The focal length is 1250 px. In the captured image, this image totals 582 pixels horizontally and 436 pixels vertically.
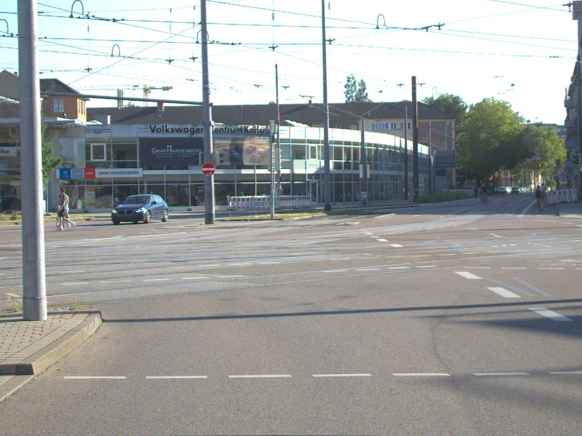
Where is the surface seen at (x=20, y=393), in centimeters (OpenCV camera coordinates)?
(-205, 132, 941)

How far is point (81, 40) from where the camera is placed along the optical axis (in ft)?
99.6

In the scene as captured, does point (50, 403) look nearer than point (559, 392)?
Yes

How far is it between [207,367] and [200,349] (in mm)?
1355

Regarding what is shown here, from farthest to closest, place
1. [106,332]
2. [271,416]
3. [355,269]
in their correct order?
[355,269]
[106,332]
[271,416]

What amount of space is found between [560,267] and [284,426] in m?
16.3

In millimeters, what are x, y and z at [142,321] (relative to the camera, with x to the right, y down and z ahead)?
(-1772, 1225, 14848)

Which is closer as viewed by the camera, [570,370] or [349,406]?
[349,406]

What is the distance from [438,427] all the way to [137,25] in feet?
68.2

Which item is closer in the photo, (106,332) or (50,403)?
(50,403)

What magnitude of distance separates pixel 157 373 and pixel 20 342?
1714 millimetres

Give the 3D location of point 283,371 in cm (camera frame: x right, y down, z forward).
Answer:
(-7, 135, 1096)

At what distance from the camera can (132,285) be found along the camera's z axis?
792 inches

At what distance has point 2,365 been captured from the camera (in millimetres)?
10290

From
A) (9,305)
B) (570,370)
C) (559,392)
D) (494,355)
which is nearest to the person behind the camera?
(559,392)

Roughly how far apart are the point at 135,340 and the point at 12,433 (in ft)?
16.6

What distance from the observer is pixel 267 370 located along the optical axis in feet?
36.4

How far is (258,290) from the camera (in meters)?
19.0

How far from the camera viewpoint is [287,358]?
11.8 m

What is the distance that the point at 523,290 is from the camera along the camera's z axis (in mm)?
19429

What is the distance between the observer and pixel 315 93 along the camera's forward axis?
55.5 meters

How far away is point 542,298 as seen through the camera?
18.2m

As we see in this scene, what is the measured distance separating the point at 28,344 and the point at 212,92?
144 ft
